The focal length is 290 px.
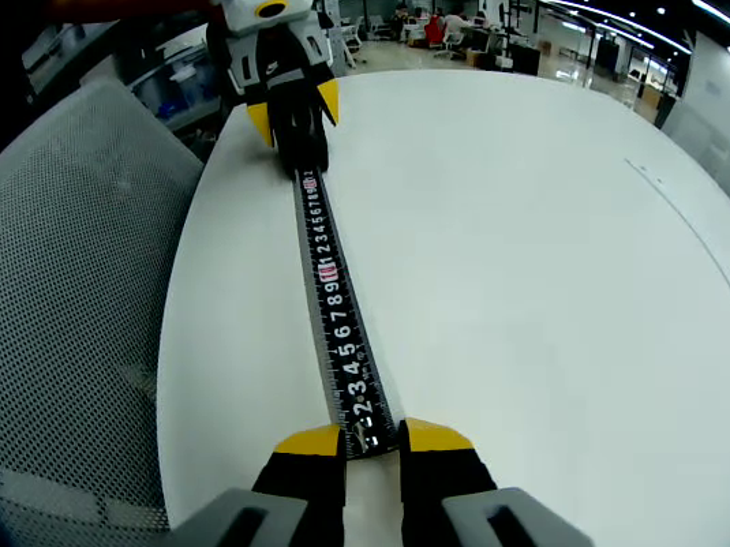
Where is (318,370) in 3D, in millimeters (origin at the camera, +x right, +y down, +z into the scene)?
(-25, 50, 144)

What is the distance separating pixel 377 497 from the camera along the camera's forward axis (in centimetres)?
10.1

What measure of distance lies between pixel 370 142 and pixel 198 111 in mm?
959

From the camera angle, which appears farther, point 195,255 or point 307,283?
point 195,255

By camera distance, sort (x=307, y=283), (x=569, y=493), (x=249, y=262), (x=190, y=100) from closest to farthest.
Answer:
(x=569, y=493)
(x=307, y=283)
(x=249, y=262)
(x=190, y=100)

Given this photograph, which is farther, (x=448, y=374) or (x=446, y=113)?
(x=446, y=113)

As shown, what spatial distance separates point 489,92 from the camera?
1.370ft

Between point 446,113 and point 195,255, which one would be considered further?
point 446,113

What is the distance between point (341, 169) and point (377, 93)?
259 millimetres

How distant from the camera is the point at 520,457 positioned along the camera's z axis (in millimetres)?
103

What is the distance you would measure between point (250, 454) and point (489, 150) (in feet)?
1.09

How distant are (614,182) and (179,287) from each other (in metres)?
0.46

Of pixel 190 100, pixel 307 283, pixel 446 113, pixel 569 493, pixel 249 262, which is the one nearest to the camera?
pixel 569 493

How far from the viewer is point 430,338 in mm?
149

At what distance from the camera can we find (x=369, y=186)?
23.9 cm

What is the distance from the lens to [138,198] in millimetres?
227

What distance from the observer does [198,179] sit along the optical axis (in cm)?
32.0

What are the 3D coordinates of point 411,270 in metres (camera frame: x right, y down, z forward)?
(0.029, -0.002, 0.179)

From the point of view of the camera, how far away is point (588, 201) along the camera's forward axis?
0.21 meters

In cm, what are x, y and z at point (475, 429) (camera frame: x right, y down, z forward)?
(5.3, 7.4, 11.6)

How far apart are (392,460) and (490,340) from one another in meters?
0.08

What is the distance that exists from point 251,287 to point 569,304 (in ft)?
0.69

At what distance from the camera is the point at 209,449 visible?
118 mm
